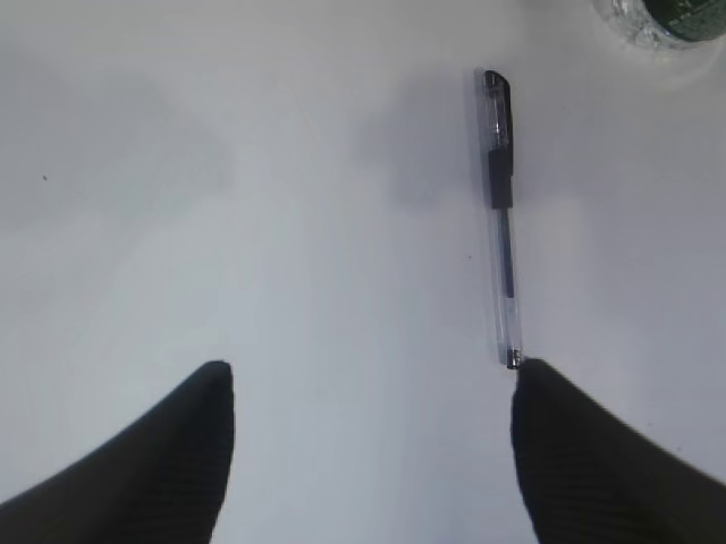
**Compared with the pen at (499, 217), is the spot at (625, 489) closer to the camera?**
yes

**If I'm looking through this camera, how far away is the spot at (585, 286) in cm?**
29.5

**Would the spot at (705, 434) be more than 14 centimeters from the camera in this shot?**
yes

**How far away from the viewer does the spot at (344, 70) sit in cm?**
27.5

**What is the true 3D distance from the pen at (499, 217) to the spot at (78, 221) in cm?**
20.5

